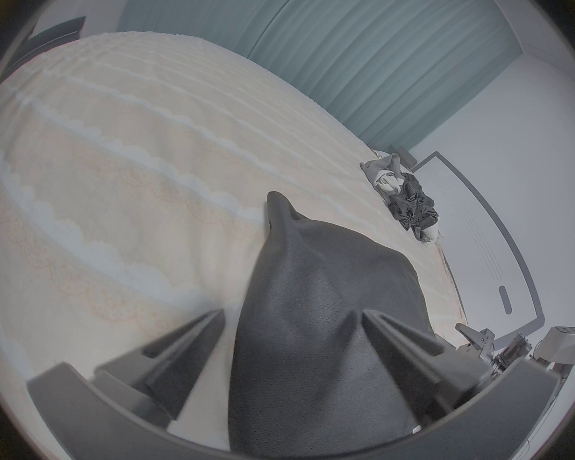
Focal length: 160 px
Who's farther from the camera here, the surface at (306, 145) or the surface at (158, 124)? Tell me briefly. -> Looks like the surface at (306, 145).
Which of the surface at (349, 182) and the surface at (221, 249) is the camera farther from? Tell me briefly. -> The surface at (349, 182).
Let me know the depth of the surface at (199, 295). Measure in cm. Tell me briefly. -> 8.1cm.
